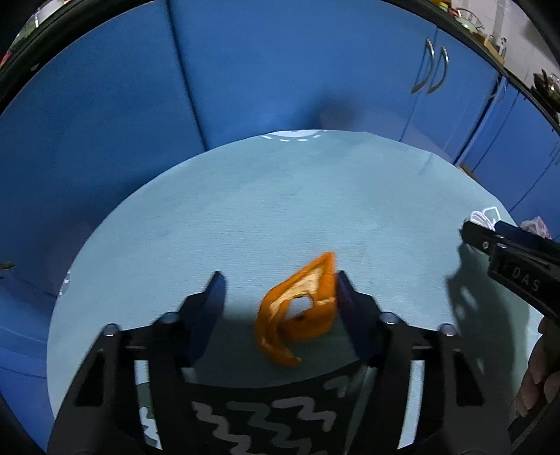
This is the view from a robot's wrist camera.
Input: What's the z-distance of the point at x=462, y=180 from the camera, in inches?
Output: approx. 6.8 in
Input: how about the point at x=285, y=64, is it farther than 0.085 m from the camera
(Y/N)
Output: Y
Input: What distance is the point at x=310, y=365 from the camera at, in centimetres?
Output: approx. 9.9 cm
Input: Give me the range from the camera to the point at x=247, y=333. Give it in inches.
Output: approx. 4.3 in
